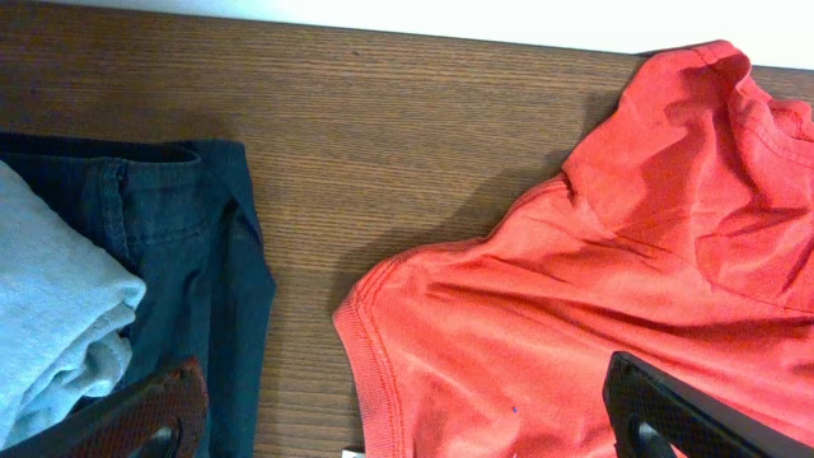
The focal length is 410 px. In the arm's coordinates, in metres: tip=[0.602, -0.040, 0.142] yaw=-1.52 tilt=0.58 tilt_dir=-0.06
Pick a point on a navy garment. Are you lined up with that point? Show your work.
Navy garment: pixel (157, 199)
Spot straight below the gripper: (388, 319)
Error right in the picture ≈ -0.108 m
Error up in the picture ≈ 0.058 m
Picture right, in the arm's axes = (cos(yaw), sin(yaw)) = (cos(-1.52), sin(-1.52)) = (0.051, -0.999)
Picture up, in the arm's axes = (-sin(yaw), cos(yaw)) = (0.999, 0.051)
Move = error right × picture right + error up × picture up = -0.108 × (0.051, -0.999) + 0.058 × (0.999, 0.051) = (0.052, 0.111) m
Goal = tip + move = (0.602, -0.040) + (0.052, 0.111) = (0.654, 0.071) m
Distance to move = √(0.052² + 0.111²) = 0.123 m
Lined up (within 0.02 m)? 0.123 ≥ 0.02, so no
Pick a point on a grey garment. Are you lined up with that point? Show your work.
Grey garment: pixel (71, 294)
Spot straight below the gripper: (388, 319)
Error right in the picture ≈ -0.123 m
Error up in the picture ≈ 0.015 m
Picture right, in the arm's axes = (cos(yaw), sin(yaw)) = (cos(-1.52), sin(-1.52)) = (0.051, -0.999)
Picture up, in the arm's axes = (-sin(yaw), cos(yaw)) = (0.999, 0.051)
Move = error right × picture right + error up × picture up = -0.123 × (0.051, -0.999) + 0.015 × (0.999, 0.051) = (0.009, 0.124) m
Goal = tip + move = (0.602, -0.040) + (0.009, 0.124) = (0.611, 0.084) m
Distance to move = √(0.009² + 0.124²) = 0.124 m
Lined up (within 0.02 m)? 0.124 ≥ 0.02, so no
